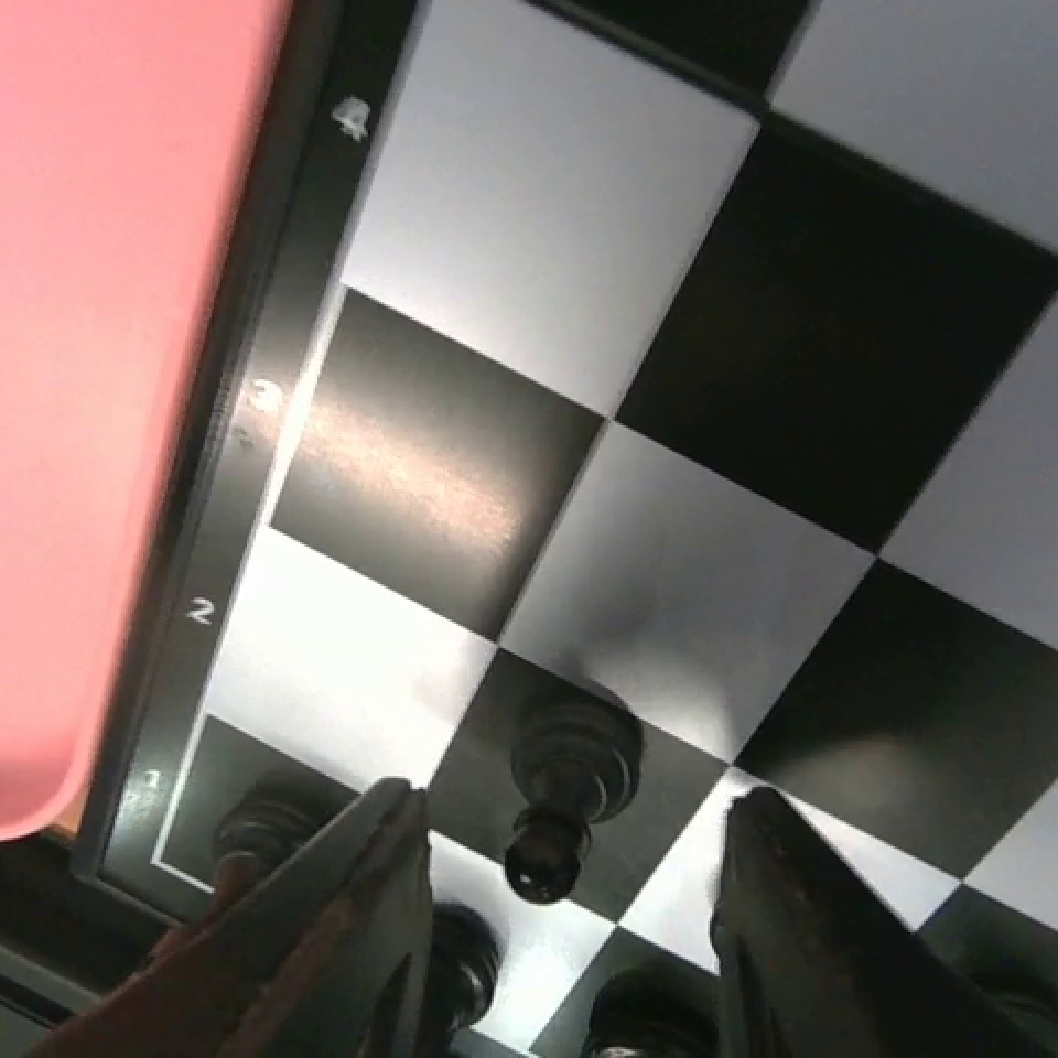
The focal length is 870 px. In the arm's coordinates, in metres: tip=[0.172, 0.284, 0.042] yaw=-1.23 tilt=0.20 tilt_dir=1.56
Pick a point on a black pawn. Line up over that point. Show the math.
Black pawn: pixel (576, 761)
Spot straight below the gripper: (583, 833)
Error right in the picture ≈ -0.002 m
Error up in the picture ≈ 0.003 m
Picture right, in the arm's axes = (cos(yaw), sin(yaw)) = (cos(-1.23), sin(-1.23)) = (0.334, -0.942)
Picture up, in the arm's axes = (-sin(yaw), cos(yaw)) = (0.942, 0.334)
Move = error right × picture right + error up × picture up = -0.002 × (0.334, -0.942) + 0.003 × (0.942, 0.334) = (0.002, 0.003) m
Target = tip + move = (0.172, 0.284) + (0.002, 0.003) = (0.174, 0.287) m
Distance to move = √(0.002² + 0.003²) = 0.004 m
Lined up before the move (within 0.02 m)? 0.004 < 0.02, so yes
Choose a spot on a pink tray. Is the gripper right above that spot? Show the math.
Pink tray: pixel (60, 144)
Spot straight below the gripper: (583, 833)
Error right in the picture ≈ -0.071 m
Error up in the picture ≈ 0.071 m
Picture right, in the arm's axes = (cos(yaw), sin(yaw)) = (cos(-1.23), sin(-1.23)) = (0.334, -0.942)
Picture up, in the arm's axes = (-sin(yaw), cos(yaw)) = (0.942, 0.334)
Move = error right × picture right + error up × picture up = -0.071 × (0.334, -0.942) + 0.071 × (0.942, 0.334) = (0.043, 0.091) m
Target = tip + move = (0.172, 0.284) + (0.043, 0.091) = (0.215, 0.375) m
Distance to move = √(0.043² + 0.091²) = 0.101 m
Lined up (within 0.02 m)? 0.101 ≥ 0.02, so no
